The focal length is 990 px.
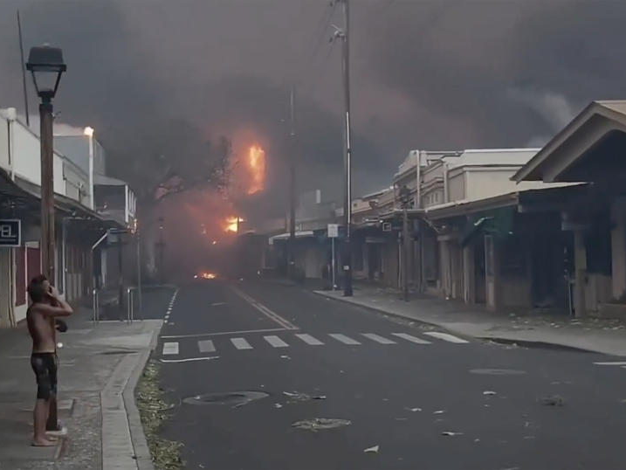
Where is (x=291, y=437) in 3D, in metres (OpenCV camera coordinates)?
(-0.22, 2.00, 9.82)

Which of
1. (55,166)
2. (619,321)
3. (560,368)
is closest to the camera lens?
(560,368)

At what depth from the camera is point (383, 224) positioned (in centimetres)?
4239

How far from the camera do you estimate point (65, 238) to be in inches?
1363

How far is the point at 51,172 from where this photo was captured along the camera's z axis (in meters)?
10.8

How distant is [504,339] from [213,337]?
682cm

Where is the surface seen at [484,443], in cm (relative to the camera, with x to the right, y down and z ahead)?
(159, 193, 924)

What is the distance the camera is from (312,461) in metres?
8.64

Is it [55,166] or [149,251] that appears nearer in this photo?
[55,166]

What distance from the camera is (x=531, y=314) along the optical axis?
92.3 ft

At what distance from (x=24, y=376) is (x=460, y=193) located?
28.5 metres

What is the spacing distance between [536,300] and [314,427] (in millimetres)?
21503

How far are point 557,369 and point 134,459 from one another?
860cm

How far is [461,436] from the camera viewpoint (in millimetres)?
9631

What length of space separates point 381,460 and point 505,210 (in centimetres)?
2078

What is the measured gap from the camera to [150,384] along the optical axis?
47.2 feet

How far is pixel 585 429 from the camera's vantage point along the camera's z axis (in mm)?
9847

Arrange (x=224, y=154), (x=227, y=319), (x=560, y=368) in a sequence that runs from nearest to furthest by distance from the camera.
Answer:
(x=560, y=368) → (x=227, y=319) → (x=224, y=154)

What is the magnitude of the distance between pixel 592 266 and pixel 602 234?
3.04ft

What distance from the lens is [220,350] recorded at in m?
19.8

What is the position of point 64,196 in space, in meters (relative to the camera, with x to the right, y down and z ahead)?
(-6.77, -1.03, 26.80)

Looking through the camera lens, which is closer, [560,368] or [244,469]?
[244,469]
